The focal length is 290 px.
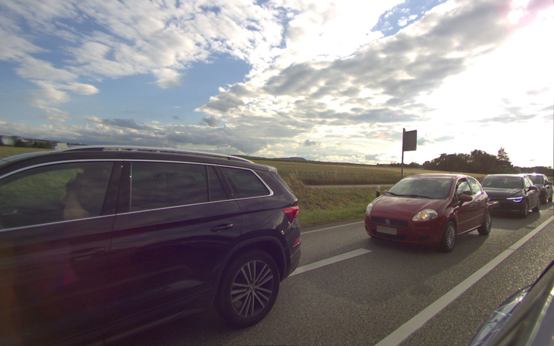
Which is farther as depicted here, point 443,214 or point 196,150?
point 443,214

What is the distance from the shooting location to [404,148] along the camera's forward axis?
14923 mm

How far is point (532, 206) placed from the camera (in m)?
10.1

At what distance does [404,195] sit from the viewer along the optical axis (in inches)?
244

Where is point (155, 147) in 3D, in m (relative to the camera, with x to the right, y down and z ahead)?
(-1.05, -0.19, 2.56)

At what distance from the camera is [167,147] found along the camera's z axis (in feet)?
8.47

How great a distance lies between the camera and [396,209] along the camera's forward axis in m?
5.60

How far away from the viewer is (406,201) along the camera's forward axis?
575 centimetres

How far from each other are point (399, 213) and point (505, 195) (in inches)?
268

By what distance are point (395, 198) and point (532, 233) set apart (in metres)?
3.91

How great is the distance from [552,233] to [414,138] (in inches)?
318

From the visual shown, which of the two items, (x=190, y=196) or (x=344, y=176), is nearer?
(x=190, y=196)

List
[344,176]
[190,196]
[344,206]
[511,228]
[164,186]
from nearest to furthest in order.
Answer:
[164,186] → [190,196] → [511,228] → [344,206] → [344,176]

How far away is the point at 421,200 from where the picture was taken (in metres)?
5.69

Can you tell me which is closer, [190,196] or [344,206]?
[190,196]

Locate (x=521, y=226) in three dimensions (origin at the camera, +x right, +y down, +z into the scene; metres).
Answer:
(6.94, 1.52, 8.01)

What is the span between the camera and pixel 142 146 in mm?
2457

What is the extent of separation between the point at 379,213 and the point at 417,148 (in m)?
10.1

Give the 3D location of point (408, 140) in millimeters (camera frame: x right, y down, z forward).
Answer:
(7070, -1466, 15004)

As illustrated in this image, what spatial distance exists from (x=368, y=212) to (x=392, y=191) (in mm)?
1151

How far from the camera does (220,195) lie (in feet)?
9.03

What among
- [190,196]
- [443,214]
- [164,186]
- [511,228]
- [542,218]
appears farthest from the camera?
[542,218]

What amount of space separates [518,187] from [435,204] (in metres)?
7.46
